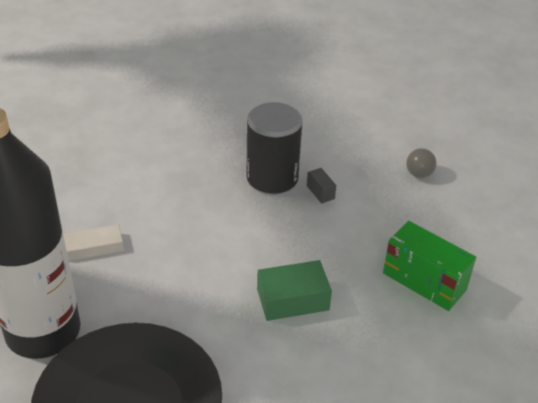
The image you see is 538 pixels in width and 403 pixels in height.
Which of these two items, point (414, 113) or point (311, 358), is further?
point (414, 113)

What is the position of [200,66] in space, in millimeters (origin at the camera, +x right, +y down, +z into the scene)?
(-114, -224, 1383)

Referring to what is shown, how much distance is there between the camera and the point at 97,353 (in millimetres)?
938

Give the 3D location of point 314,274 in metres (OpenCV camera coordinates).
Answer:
(0.055, 0.088, 1.000)

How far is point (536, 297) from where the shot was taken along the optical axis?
103.3 cm

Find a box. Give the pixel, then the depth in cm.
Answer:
(429, 264), 99.0 cm

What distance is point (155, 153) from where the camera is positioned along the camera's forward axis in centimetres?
121.6

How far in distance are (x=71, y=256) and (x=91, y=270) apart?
3.2 centimetres

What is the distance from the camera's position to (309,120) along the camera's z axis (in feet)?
4.21

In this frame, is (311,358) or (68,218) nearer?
(311,358)

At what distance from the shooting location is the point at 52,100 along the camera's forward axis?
1303 millimetres

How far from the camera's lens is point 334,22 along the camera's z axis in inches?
59.00

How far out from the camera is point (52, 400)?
2.917ft

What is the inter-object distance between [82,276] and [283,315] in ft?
0.84

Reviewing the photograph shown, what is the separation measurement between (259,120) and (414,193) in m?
0.25

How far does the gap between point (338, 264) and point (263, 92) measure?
1.261ft

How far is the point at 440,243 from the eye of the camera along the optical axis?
3.311 ft

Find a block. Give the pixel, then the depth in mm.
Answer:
[321, 185], 1132 mm

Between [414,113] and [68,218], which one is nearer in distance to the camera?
[68,218]
